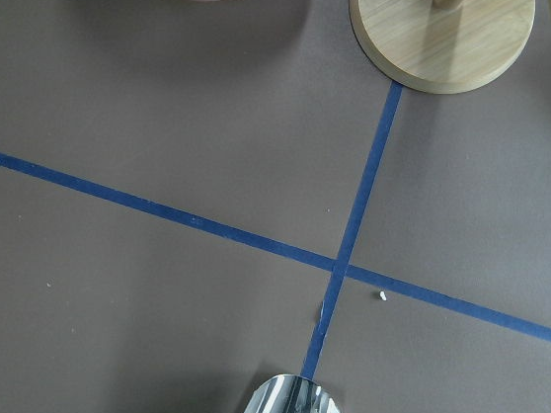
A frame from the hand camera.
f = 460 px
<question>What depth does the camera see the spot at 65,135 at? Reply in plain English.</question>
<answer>Somewhere near 370mm.</answer>
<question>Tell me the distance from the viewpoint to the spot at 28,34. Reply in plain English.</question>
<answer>378mm or so.</answer>
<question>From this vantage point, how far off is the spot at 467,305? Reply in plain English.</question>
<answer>359mm.</answer>
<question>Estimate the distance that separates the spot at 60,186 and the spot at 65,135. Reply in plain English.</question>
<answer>Close to 41mm.</answer>
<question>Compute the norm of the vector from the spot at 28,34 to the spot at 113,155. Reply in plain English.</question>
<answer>It comes to 126mm.</answer>
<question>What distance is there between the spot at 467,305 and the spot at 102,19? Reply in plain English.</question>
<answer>Best guess: 377mm.</answer>
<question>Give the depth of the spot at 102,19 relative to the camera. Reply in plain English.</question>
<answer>Depth: 380mm.</answer>
